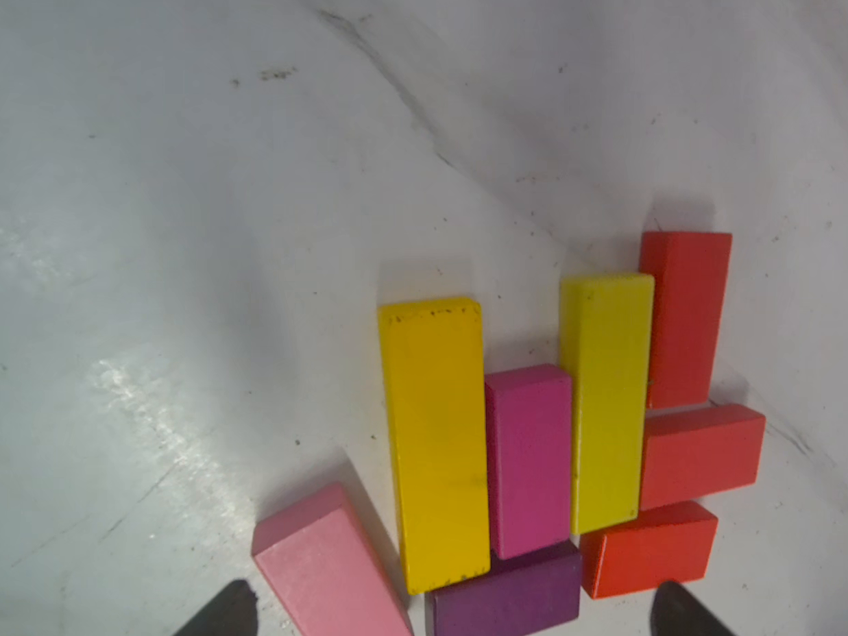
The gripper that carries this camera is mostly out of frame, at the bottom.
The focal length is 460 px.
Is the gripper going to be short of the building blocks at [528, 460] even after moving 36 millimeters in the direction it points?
yes
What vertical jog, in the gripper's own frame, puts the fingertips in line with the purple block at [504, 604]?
down 7 centimeters
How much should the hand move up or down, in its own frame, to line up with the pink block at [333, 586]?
down 4 centimeters
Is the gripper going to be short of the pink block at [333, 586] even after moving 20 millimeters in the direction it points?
yes
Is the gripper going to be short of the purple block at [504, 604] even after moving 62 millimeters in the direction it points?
no
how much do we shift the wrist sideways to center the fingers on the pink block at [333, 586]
left 4 centimeters
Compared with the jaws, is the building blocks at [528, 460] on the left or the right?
right
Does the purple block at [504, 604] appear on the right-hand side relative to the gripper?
yes
